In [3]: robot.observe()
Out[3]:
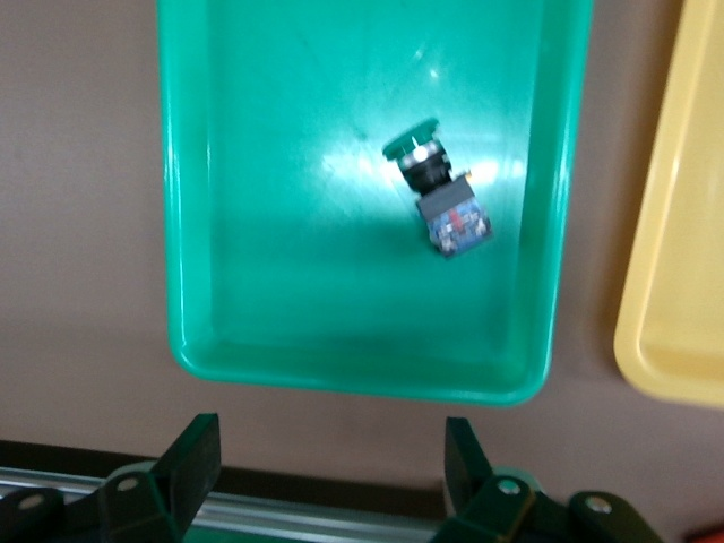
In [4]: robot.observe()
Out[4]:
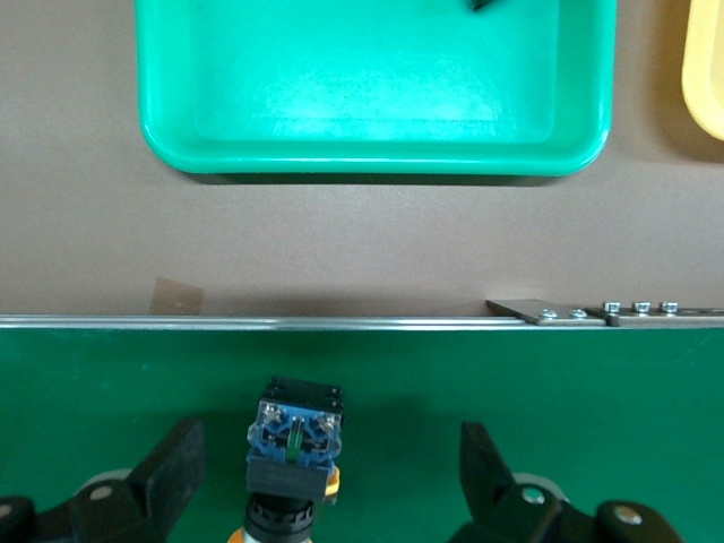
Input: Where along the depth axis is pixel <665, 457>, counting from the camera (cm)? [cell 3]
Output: 30 cm
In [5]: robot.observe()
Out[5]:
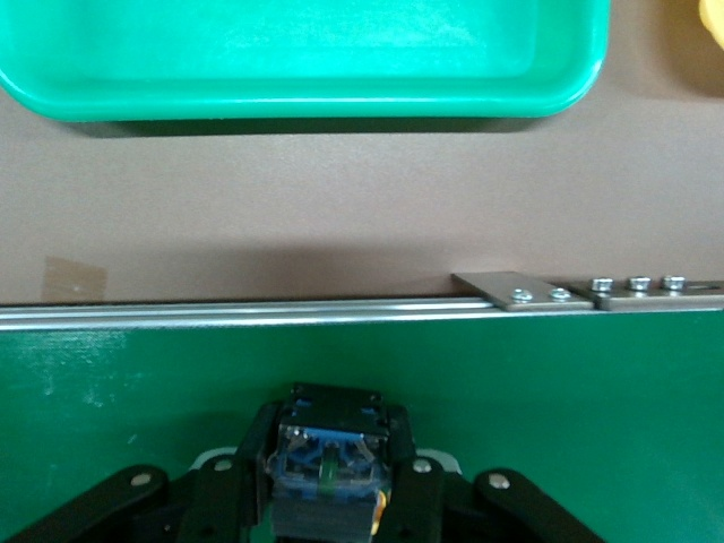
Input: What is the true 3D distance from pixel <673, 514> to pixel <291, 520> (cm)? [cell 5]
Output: 16 cm
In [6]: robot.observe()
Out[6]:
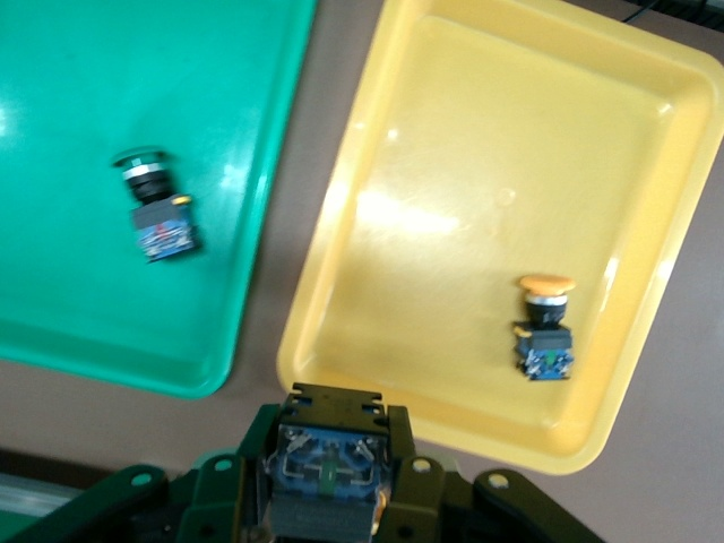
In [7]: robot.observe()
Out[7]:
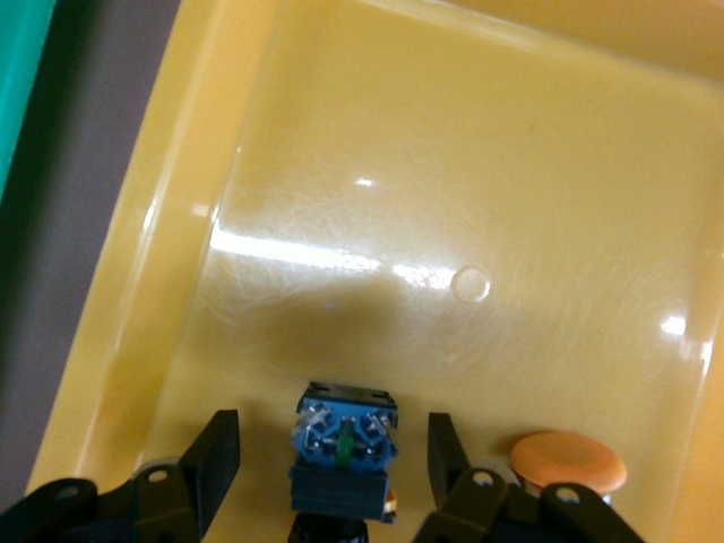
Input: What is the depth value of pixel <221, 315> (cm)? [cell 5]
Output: 16 cm
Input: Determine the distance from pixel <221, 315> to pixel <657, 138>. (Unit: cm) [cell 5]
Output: 22 cm
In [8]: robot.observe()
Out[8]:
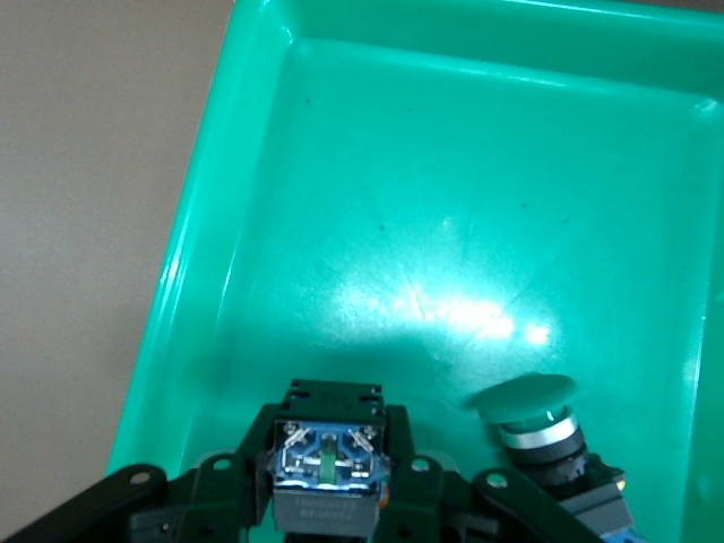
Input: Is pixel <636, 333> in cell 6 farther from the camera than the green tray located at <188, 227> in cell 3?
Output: yep
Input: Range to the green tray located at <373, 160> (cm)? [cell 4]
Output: 23 cm
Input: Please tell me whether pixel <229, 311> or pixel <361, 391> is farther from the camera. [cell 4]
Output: pixel <229, 311>
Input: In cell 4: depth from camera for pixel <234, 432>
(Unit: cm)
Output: 20 cm
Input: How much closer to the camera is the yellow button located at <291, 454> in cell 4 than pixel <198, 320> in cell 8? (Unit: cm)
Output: 5 cm
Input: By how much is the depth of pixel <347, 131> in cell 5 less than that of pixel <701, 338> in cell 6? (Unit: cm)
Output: 16 cm
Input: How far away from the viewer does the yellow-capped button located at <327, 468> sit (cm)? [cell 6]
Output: 13 cm
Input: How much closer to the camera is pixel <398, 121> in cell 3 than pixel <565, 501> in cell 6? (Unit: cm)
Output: 9 cm
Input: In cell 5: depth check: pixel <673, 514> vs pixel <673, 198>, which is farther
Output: pixel <673, 198>
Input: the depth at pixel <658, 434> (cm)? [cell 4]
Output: 20 cm
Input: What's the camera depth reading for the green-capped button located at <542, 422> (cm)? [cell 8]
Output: 16 cm
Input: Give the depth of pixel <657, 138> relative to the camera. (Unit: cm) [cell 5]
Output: 22 cm
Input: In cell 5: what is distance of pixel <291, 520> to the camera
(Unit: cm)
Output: 13 cm
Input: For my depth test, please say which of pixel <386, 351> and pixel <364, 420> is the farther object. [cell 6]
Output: pixel <386, 351>
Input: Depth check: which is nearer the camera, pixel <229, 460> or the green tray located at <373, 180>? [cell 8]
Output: pixel <229, 460>
